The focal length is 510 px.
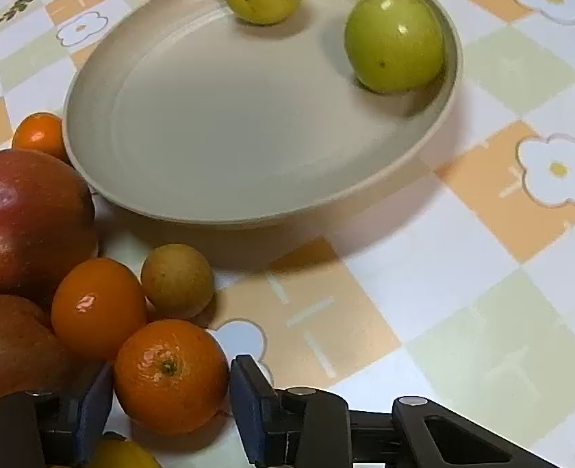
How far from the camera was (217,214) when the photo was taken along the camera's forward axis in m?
0.208

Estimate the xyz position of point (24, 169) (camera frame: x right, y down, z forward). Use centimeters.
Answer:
(-10.2, -2.6, 18.0)

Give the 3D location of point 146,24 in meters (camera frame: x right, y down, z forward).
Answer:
(-0.079, -0.126, 0.280)

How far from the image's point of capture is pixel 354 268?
19.4 centimetres

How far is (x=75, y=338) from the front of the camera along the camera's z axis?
15.9cm

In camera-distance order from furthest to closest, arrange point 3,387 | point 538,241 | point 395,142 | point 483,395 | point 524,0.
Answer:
point 524,0 → point 395,142 → point 538,241 → point 483,395 → point 3,387

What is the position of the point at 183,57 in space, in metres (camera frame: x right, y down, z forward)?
(-0.056, -0.101, 0.276)

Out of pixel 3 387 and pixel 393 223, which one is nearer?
pixel 3 387

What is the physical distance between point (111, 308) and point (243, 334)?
0.164ft

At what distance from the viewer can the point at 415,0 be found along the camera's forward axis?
0.202 metres

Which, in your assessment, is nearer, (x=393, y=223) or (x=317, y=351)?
(x=317, y=351)

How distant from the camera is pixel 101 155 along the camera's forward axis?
23.4 centimetres

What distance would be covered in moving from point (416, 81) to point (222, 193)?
0.099 metres

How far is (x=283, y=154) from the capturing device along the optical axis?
0.226 m

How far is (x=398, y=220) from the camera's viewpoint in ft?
0.660

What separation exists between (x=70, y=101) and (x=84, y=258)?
98 mm

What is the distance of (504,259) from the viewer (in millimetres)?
184

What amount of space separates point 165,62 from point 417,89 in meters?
0.142

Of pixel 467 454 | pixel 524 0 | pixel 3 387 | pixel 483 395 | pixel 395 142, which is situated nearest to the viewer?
pixel 467 454

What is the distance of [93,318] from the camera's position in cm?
16.0

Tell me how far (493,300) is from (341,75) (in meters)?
0.132

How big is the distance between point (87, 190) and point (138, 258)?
0.037m
